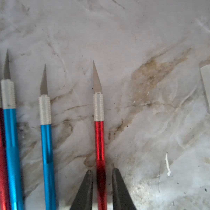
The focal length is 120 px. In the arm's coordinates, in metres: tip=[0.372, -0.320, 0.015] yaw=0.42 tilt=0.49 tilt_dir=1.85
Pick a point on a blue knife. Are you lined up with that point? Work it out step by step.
Blue knife: at (46, 145)
Where the gripper would land: (100, 175)
Offset right in the image ≈ -0.042 m
Offset up in the image ≈ 0.024 m
Image right, in the arm's axes = (cos(yaw), sin(yaw)) = (cos(0.42), sin(0.42)) = (0.913, 0.408)
Image up, in the arm's axes = (-sin(yaw), cos(yaw)) = (-0.408, 0.913)
Move = offset right × image right + offset up × image up = -0.042 × (0.913, 0.408) + 0.024 × (-0.408, 0.913) = (-0.048, 0.005) m
New position = tip + move = (0.372, -0.320) + (-0.048, 0.005) = (0.324, -0.315) m
Distance to move = √((-0.048)² + 0.005²) = 0.048 m
Lined up (within 0.02 m)? 0.048 ≥ 0.02, so no
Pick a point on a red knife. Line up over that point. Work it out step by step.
Red knife: at (99, 141)
Where the gripper would land: (100, 175)
Offset right in the image ≈ -0.002 m
Offset up in the image ≈ 0.026 m
Image right, in the arm's axes = (cos(yaw), sin(yaw)) = (cos(0.42), sin(0.42)) = (0.913, 0.408)
Image up, in the arm's axes = (-sin(yaw), cos(yaw)) = (-0.408, 0.913)
Move = offset right × image right + offset up × image up = -0.002 × (0.913, 0.408) + 0.026 × (-0.408, 0.913) = (-0.012, 0.023) m
New position = tip + move = (0.372, -0.320) + (-0.012, 0.023) = (0.360, -0.297) m
Distance to move = √((-0.012)² + 0.023²) = 0.026 m
Lined up before the move (within 0.02 m)? 0.026 ≥ 0.02, so no
